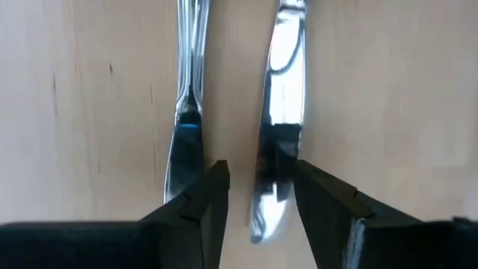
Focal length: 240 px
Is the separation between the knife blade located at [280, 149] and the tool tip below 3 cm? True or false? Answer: True
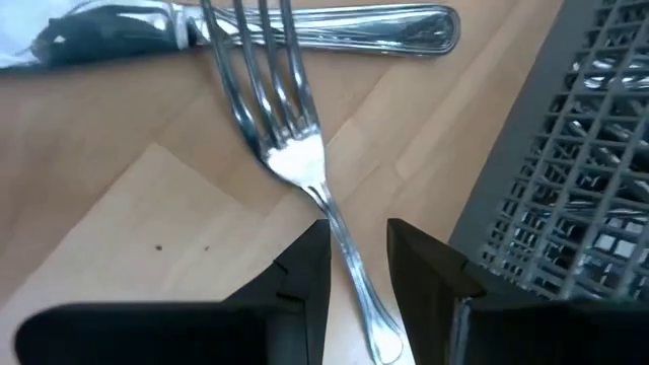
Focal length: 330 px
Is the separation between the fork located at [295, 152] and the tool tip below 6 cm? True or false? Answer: True
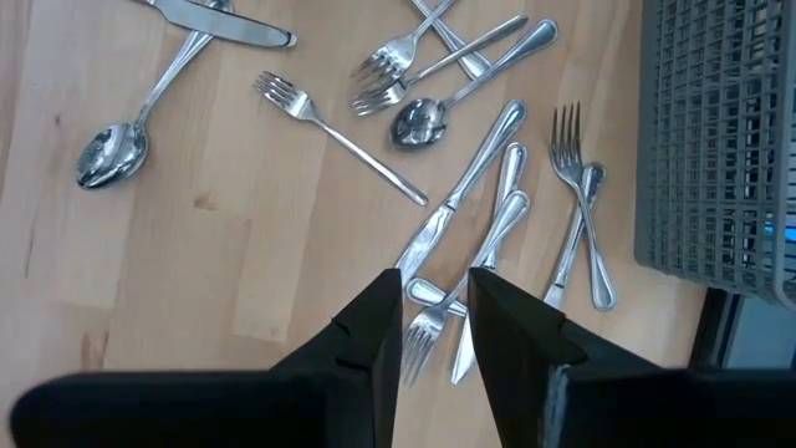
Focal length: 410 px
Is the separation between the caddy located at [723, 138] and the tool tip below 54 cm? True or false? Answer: True
